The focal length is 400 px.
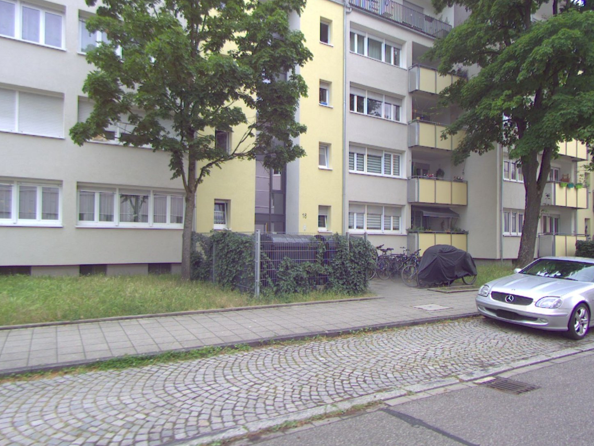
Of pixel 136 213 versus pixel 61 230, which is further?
pixel 136 213

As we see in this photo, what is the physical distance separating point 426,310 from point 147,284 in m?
5.73

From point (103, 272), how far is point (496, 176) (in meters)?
19.0

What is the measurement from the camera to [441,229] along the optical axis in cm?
2348

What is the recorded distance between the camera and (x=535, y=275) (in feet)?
25.7

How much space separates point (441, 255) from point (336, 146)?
8.44 meters

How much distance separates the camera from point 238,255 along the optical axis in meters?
9.26

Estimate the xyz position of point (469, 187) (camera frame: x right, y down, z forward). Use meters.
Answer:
(9.32, -1.83, 22.19)

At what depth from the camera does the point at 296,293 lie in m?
8.90

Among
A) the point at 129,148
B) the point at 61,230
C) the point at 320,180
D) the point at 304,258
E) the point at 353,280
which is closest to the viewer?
the point at 304,258

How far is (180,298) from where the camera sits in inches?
302

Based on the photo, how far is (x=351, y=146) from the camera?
19695mm

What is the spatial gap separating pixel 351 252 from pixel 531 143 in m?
8.85

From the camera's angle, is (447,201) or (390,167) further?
(447,201)

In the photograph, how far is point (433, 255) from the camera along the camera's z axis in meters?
11.9

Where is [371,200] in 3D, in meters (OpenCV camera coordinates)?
(3.68, -1.09, 20.29)

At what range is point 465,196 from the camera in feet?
73.3

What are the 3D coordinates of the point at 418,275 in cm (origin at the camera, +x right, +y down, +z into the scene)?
(358, 148, 1199)

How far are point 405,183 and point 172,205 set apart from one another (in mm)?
11974

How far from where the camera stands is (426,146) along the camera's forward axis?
867 inches

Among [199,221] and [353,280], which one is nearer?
[353,280]

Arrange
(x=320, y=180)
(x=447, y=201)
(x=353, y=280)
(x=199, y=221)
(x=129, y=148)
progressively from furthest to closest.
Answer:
(x=447, y=201)
(x=320, y=180)
(x=199, y=221)
(x=129, y=148)
(x=353, y=280)

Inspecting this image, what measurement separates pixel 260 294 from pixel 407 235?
1419 cm
